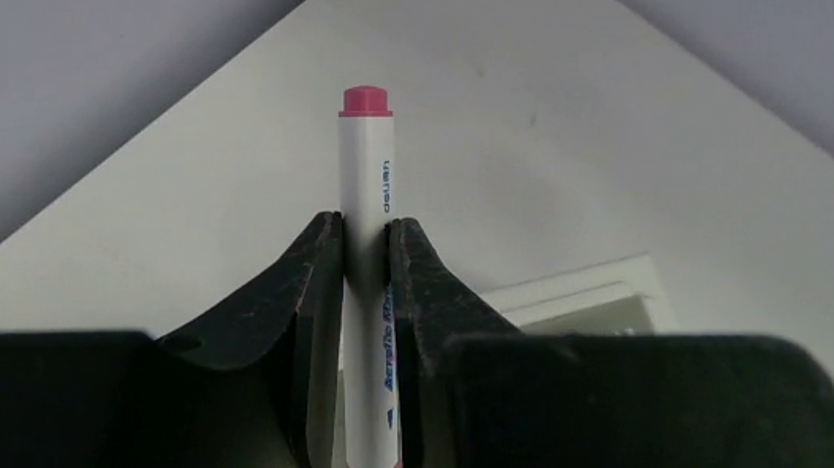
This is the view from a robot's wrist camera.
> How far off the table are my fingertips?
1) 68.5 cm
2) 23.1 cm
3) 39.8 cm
2
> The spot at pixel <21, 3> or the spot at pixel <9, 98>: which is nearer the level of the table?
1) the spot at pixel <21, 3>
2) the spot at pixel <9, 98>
2
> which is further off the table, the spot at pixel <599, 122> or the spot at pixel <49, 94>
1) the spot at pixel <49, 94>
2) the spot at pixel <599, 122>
1
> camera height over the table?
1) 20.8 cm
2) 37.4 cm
2
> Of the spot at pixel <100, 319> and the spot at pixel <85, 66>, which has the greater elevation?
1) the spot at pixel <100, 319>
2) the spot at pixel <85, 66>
2
